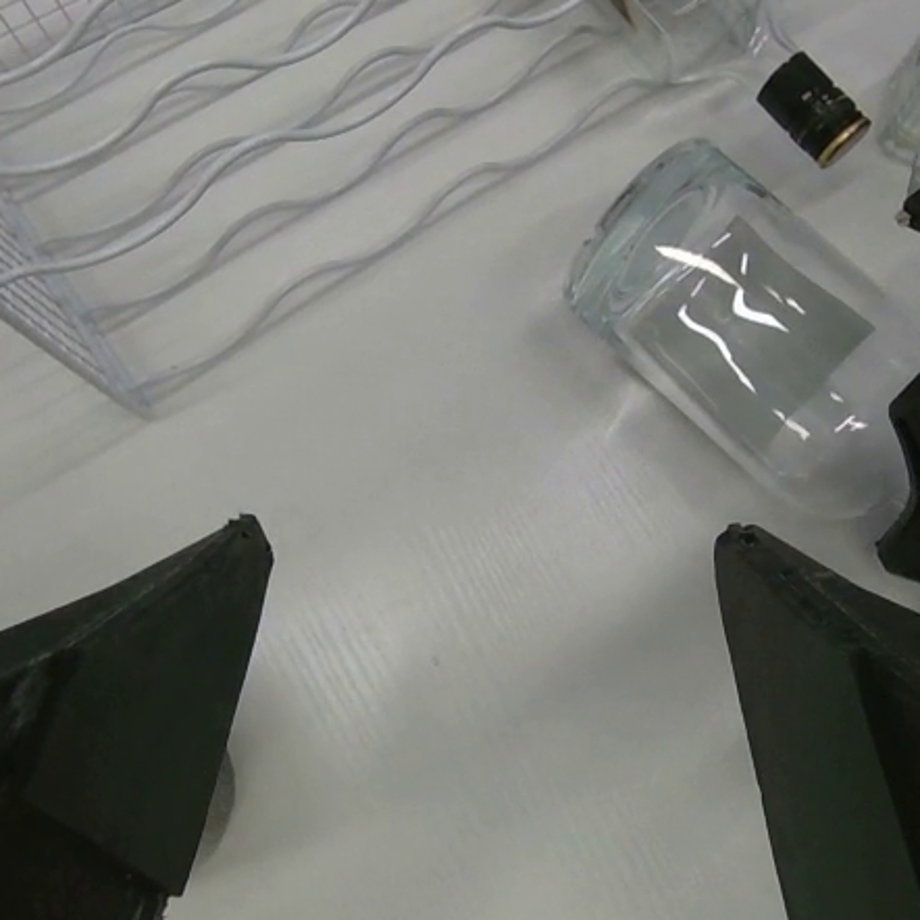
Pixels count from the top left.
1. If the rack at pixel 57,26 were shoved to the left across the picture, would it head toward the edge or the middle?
the edge
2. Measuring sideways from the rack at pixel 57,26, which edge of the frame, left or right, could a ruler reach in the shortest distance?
left
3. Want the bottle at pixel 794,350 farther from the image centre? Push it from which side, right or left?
left
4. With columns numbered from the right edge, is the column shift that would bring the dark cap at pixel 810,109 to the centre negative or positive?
positive
